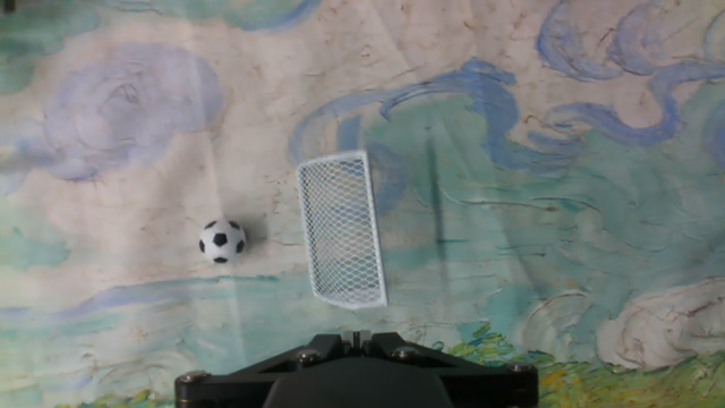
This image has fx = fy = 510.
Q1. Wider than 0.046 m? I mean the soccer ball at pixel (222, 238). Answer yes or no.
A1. No

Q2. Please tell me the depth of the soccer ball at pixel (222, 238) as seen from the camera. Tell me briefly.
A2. The distance between the lens and the soccer ball at pixel (222, 238) is 38.8 cm.

